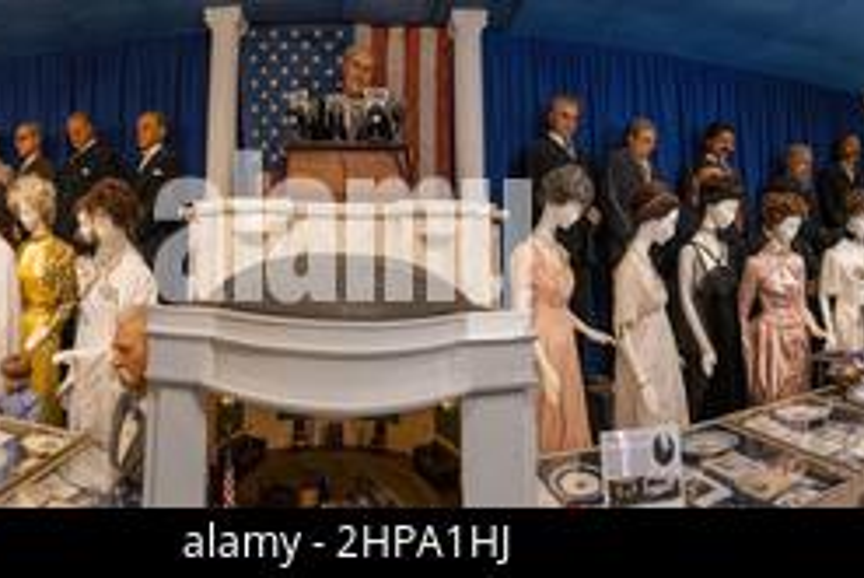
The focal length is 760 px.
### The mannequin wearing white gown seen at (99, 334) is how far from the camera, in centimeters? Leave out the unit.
421.5

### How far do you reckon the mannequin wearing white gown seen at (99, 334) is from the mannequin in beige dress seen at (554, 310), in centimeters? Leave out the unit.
249.3

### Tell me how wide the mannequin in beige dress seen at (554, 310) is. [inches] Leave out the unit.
19.1

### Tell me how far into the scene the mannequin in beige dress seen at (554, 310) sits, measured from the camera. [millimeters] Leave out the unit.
4081

